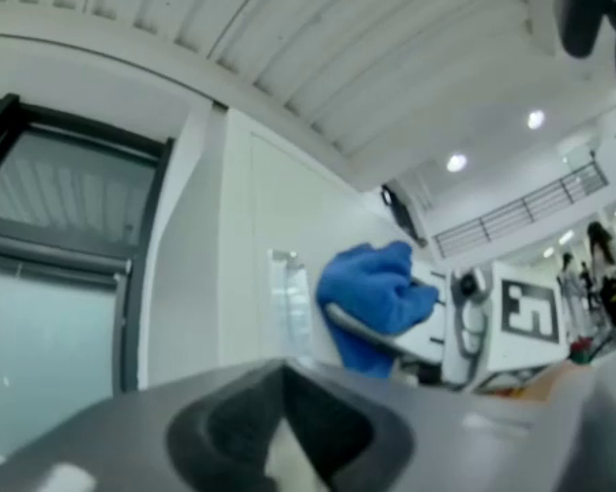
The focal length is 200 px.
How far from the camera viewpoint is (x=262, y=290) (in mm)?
144

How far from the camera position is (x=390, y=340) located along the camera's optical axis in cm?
15.1

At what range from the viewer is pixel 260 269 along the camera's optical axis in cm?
15.1

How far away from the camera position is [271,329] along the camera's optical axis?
0.449 ft

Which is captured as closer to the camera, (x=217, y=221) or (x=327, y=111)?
(x=217, y=221)

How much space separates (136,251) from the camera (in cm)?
58.9

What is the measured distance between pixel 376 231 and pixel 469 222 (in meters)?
6.222

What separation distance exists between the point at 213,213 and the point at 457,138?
63.60 inches

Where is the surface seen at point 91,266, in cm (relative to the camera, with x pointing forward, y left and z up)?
(45.7, 70.1, -5.8)

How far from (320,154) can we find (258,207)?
1.275m

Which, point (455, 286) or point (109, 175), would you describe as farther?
point (109, 175)

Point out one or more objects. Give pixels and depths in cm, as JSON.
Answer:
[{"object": "cloth", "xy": [376, 299], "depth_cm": 14.0}]

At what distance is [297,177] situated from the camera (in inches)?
9.71

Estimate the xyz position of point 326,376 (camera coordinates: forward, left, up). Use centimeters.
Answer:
(8.4, -1.0, -5.9)

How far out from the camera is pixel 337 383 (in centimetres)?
7.6

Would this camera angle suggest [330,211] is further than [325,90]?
No

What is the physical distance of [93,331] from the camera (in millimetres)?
441

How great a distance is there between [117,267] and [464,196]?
22.013 feet
